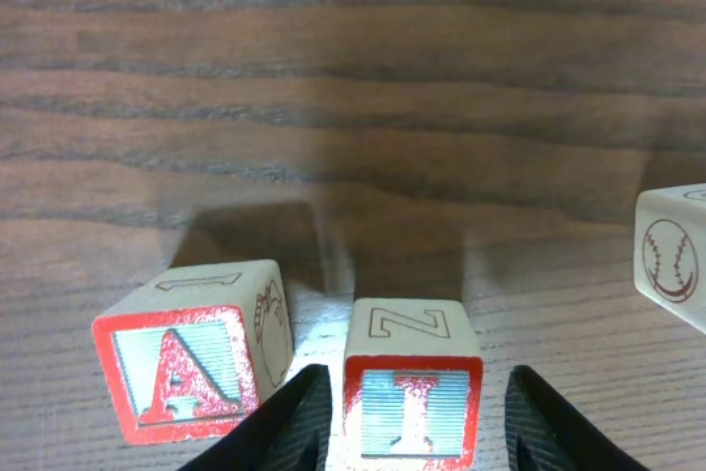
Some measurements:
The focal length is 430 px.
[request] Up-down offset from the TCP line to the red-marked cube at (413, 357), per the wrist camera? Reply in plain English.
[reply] Move 0.4 inches up.
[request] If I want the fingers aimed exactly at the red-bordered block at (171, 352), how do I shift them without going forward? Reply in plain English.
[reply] Slide 1.9 inches to the left and 0.6 inches up.
